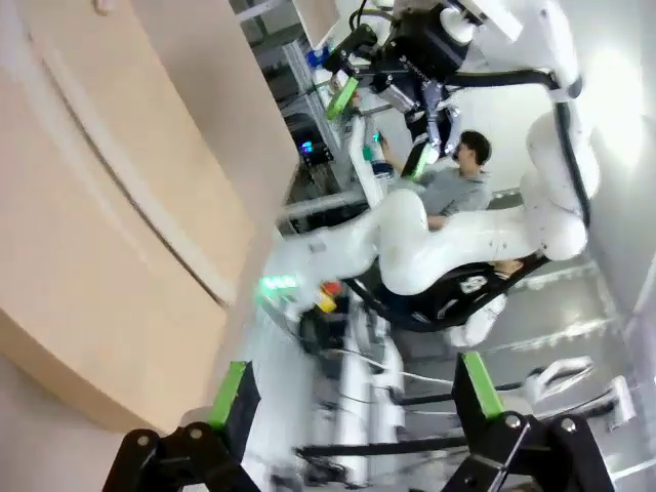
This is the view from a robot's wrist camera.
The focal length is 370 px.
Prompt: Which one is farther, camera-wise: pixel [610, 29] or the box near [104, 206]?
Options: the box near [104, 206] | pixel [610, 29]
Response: pixel [610, 29]

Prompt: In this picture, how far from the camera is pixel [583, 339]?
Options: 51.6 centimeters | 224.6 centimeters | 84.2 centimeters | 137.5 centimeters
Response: 224.6 centimeters

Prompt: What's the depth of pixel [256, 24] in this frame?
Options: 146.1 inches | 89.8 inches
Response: 89.8 inches

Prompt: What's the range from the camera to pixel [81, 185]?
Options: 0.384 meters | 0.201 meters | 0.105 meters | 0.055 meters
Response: 0.201 meters

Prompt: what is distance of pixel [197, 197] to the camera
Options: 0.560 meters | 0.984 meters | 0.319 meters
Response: 0.319 meters

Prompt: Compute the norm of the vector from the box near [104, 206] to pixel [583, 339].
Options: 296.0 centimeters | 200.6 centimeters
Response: 296.0 centimeters

